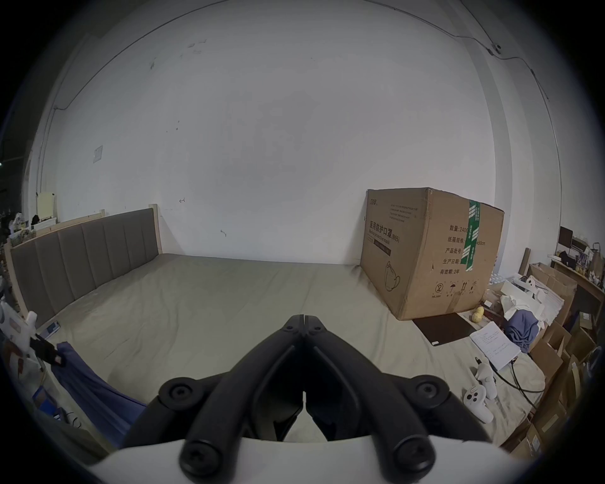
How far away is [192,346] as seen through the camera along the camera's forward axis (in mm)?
404

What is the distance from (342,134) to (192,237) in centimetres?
123.5

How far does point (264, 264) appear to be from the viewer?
42.55 inches

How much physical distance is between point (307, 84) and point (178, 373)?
4.989ft

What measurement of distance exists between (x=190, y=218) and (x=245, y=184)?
0.474m

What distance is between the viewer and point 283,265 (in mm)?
1084

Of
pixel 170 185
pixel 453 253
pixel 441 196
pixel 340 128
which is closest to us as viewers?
pixel 441 196

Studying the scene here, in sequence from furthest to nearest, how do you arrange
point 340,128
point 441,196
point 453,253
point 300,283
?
point 340,128
point 300,283
point 453,253
point 441,196

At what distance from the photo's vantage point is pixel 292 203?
1.089 m

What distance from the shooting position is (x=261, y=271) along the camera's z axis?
3.230 ft

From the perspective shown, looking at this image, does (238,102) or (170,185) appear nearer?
(238,102)

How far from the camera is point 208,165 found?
101.6cm

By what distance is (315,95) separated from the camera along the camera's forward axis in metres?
0.898

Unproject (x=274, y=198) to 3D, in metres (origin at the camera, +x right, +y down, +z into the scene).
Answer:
(-0.173, -0.271, 1.081)

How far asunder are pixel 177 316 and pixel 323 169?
1.061 metres

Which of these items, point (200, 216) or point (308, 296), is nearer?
point (308, 296)

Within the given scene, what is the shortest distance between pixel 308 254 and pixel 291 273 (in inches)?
9.47

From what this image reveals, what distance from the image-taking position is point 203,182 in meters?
1.045

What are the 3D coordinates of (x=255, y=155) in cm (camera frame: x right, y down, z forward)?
(-29.1, -54.2, 100.8)

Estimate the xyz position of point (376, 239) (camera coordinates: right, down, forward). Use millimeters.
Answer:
(398, -13, 907)

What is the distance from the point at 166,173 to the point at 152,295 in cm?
91.4

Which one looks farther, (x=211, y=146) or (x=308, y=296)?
(x=211, y=146)

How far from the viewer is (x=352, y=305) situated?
0.692 meters
